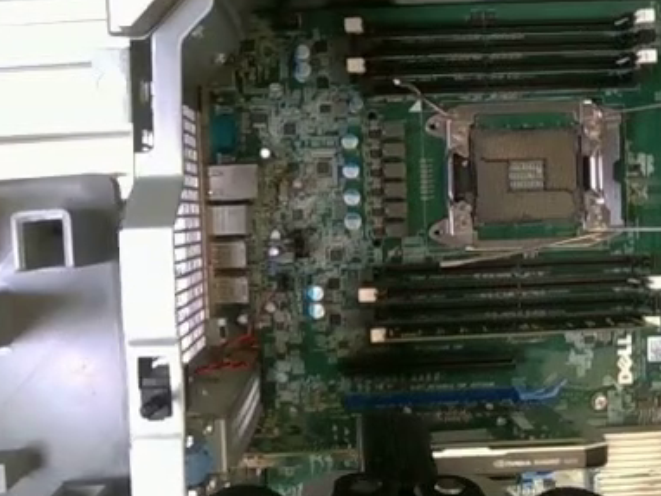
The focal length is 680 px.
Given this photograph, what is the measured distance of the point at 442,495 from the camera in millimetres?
107

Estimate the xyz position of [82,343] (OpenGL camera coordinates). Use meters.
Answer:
(-0.135, -0.052, -0.374)

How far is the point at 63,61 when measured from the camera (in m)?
0.373

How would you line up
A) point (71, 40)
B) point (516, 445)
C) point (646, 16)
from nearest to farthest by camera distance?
point (516, 445), point (646, 16), point (71, 40)

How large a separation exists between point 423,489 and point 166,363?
0.394 feet

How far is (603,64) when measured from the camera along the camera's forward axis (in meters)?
0.348

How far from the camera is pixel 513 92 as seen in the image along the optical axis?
35.3 cm

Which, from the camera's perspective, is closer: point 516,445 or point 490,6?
point 516,445

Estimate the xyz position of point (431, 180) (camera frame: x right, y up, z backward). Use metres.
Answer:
(0.053, 0.036, -0.357)

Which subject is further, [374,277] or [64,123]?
[64,123]

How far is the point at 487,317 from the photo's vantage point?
349 mm

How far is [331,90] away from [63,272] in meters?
0.175

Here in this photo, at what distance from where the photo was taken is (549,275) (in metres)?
0.351

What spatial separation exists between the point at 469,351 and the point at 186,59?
0.214 metres

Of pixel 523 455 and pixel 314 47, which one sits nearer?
pixel 523 455

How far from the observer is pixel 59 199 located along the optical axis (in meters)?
0.373

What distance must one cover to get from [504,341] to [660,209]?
0.355ft

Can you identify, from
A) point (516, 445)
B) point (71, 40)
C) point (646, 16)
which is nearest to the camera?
point (516, 445)

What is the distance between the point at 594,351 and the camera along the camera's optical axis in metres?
0.361

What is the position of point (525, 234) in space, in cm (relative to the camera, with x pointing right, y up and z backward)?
(10.2, 0.7, -35.6)

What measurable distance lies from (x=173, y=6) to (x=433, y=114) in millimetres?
172

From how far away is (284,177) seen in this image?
35.8 centimetres

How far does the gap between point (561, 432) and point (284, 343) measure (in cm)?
14.4
